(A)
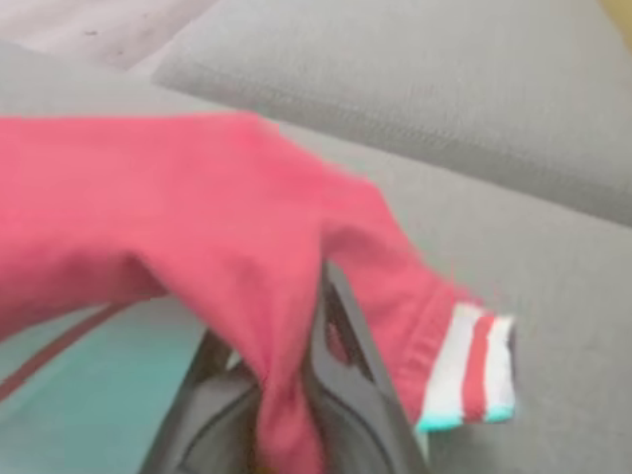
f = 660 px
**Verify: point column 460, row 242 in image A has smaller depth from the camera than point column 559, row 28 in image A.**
Yes.

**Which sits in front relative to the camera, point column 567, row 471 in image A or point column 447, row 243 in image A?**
point column 567, row 471 in image A

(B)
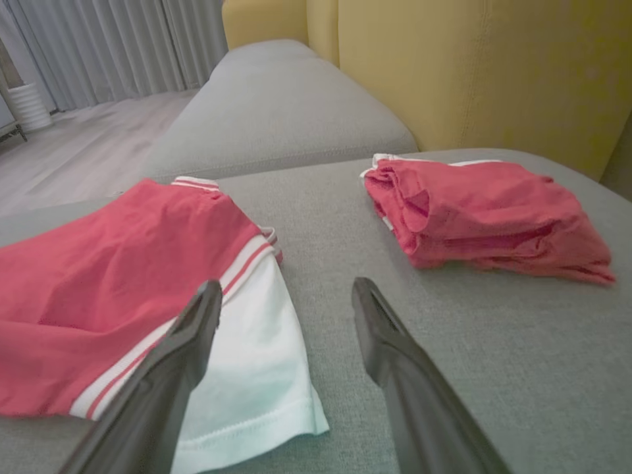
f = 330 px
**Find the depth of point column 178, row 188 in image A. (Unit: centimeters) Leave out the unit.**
28.0

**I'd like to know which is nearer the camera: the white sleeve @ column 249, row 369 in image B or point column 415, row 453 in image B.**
point column 415, row 453 in image B

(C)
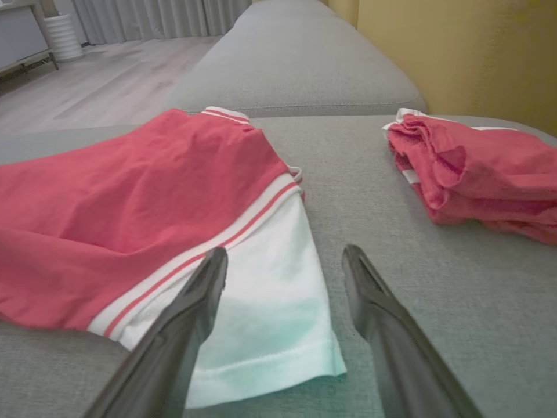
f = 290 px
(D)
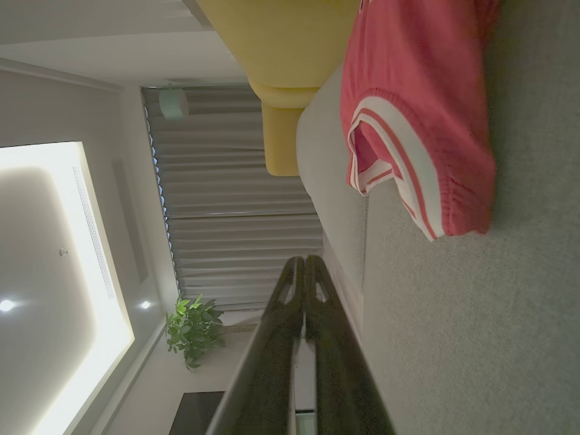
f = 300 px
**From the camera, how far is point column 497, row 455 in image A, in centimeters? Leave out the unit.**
24.6

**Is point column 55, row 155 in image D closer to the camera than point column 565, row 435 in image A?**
No.

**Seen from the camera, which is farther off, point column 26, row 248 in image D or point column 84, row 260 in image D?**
point column 84, row 260 in image D

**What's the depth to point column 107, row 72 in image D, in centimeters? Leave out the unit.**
266.2

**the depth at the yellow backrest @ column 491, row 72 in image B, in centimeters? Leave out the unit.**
50.9

